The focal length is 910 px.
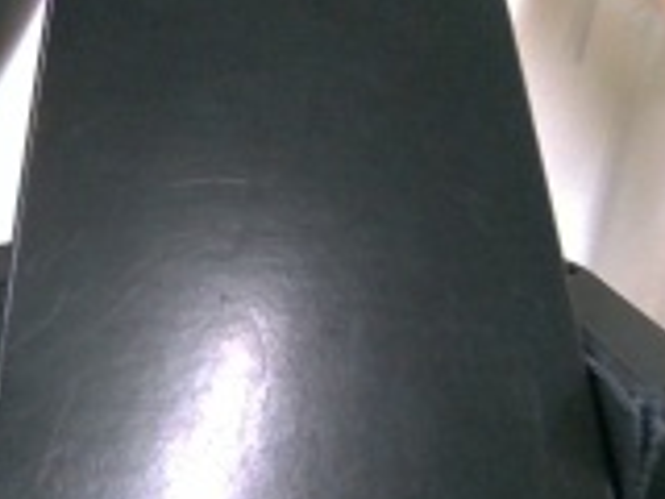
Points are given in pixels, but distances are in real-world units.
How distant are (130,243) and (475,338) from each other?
0.031 metres

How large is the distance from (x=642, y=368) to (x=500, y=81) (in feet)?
0.106

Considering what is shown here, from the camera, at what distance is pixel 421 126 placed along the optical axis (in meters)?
0.092

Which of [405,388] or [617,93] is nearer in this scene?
[405,388]

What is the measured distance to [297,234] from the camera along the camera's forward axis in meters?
0.084

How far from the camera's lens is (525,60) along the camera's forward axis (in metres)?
0.188

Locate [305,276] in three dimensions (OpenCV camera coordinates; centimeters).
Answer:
(-0.3, 0.2, 8.2)

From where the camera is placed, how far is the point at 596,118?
0.185 meters

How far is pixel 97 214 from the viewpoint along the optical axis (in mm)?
82

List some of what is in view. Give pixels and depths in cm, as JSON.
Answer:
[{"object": "box", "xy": [280, 272], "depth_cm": 8.1}]

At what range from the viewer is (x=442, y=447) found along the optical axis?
76mm

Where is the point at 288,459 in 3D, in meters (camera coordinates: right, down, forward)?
(-0.004, 0.017, 0.073)

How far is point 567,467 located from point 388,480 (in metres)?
0.015

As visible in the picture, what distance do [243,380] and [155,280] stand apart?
0.47 inches

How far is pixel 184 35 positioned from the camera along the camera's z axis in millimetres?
93

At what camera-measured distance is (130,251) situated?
8.0cm

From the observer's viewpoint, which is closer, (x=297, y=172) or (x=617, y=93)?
(x=297, y=172)

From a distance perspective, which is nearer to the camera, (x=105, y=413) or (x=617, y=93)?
(x=105, y=413)
